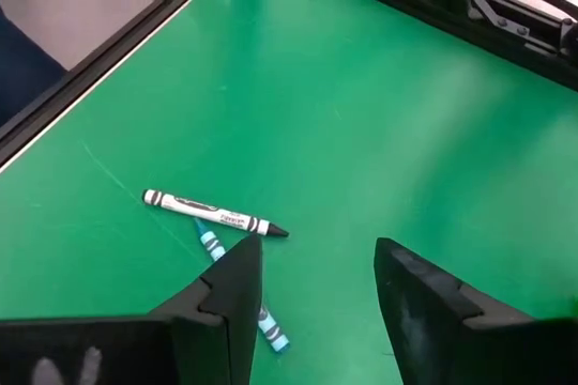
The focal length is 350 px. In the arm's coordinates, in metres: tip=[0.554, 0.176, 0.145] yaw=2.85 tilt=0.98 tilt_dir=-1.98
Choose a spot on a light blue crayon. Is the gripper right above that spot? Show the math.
Light blue crayon: at (271, 329)
Where the gripper would land: (274, 331)
Gap right in the image ≈ -0.002 m
Gap up in the image ≈ 0.000 m
Image right, in the arm's axes = (cos(yaw), sin(yaw)) = (cos(2.85), sin(2.85)) = (-0.958, 0.287)
Image up, in the arm's axes = (-sin(yaw), cos(yaw)) = (-0.287, -0.958)
Move = gap right × image right + gap up × image up = -0.002 × (-0.958, 0.287) + 0.000 × (-0.287, -0.958) = (0.002, -0.001) m
Goal = tip + move = (0.554, 0.176) + (0.002, -0.001) = (0.556, 0.175) m
Length of the move = √(0.002² + (-0.001)²) = 0.002 m
Lined up (within 0.02 m)? 0.002 < 0.02, so yes
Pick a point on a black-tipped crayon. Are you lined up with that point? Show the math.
Black-tipped crayon: at (213, 214)
Where the gripper would land: (274, 331)
Gap right in the image ≈ -0.041 m
Gap up in the image ≈ 0.065 m
Image right, in the arm's axes = (cos(yaw), sin(yaw)) = (cos(2.85), sin(2.85)) = (-0.958, 0.287)
Image up, in the arm's axes = (-sin(yaw), cos(yaw)) = (-0.287, -0.958)
Move = gap right × image right + gap up × image up = -0.041 × (-0.958, 0.287) + 0.065 × (-0.287, -0.958) = (0.021, -0.074) m
Goal = tip + move = (0.554, 0.176) + (0.021, -0.074) = (0.575, 0.102) m
Length of the move = √(0.021² + (-0.074)²) = 0.077 m
Lined up (within 0.02 m)? 0.077 ≥ 0.02, so no
